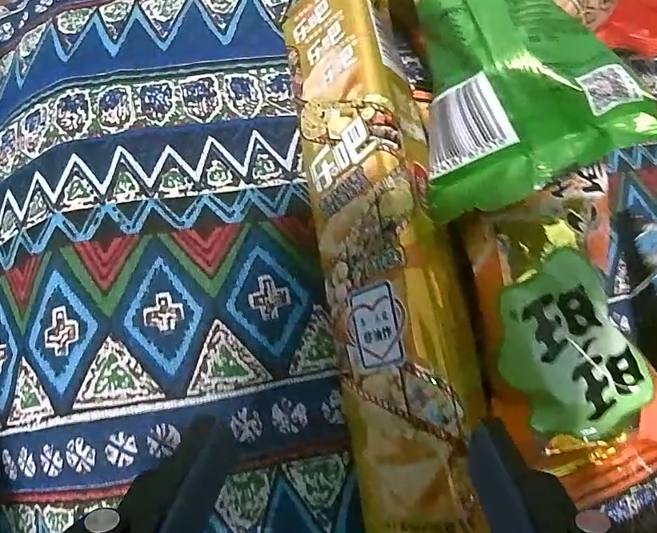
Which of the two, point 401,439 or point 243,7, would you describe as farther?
point 243,7

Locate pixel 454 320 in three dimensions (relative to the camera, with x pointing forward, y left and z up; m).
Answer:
(0.140, -0.037, -0.015)

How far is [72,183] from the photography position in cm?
16.1

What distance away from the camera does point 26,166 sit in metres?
0.166

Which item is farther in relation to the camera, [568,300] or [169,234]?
[169,234]

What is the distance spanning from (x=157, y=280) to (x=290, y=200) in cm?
5.6

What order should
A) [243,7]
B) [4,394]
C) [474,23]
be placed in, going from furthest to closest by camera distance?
[243,7] → [4,394] → [474,23]

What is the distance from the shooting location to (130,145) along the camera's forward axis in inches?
6.72

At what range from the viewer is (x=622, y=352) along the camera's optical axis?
125 mm

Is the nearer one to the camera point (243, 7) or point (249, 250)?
point (249, 250)

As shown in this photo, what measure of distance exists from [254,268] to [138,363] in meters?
0.051

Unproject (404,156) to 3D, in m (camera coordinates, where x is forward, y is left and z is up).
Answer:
(0.145, -0.023, 0.034)

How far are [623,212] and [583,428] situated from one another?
0.122m

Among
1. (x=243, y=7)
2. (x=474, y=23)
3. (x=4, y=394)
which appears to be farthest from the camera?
(x=243, y=7)

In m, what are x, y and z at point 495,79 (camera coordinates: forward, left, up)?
(0.122, -0.045, 0.052)

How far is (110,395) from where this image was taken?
142 millimetres

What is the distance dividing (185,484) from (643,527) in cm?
18.2

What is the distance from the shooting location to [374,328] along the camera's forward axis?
0.140 meters

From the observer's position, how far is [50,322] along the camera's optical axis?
0.479 ft

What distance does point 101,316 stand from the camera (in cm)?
15.0

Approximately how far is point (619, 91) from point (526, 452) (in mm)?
111

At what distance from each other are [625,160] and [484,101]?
0.133 meters

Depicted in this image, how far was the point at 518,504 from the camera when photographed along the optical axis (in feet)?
0.258
